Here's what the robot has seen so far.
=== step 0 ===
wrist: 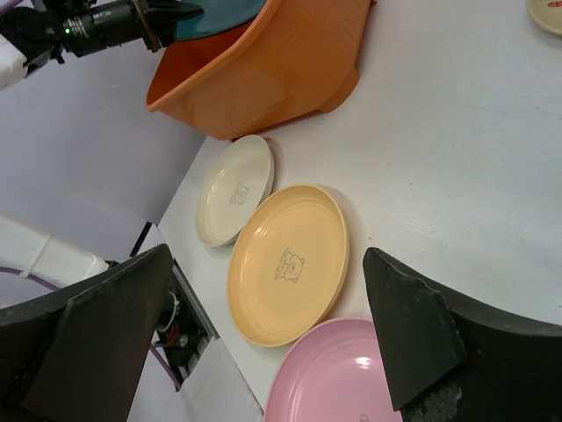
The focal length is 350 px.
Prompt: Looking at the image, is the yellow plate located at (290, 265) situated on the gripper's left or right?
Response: Right.

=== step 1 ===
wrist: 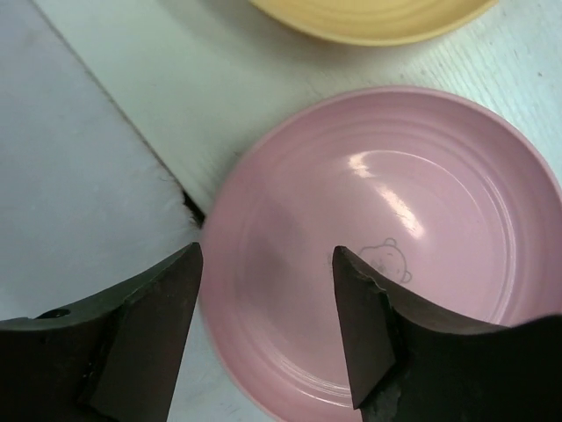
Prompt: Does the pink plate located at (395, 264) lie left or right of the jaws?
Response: Right.

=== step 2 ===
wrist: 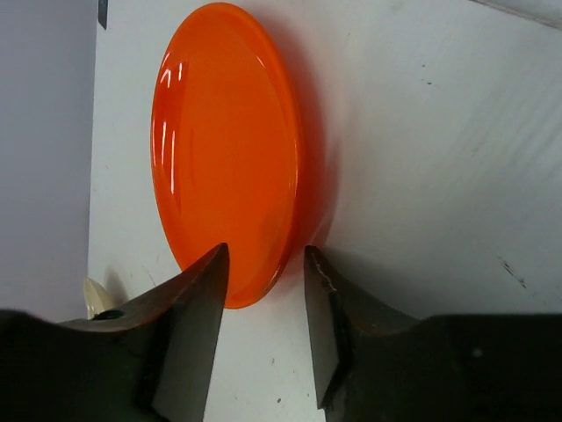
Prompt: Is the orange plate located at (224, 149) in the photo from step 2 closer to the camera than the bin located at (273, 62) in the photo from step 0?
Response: Yes.

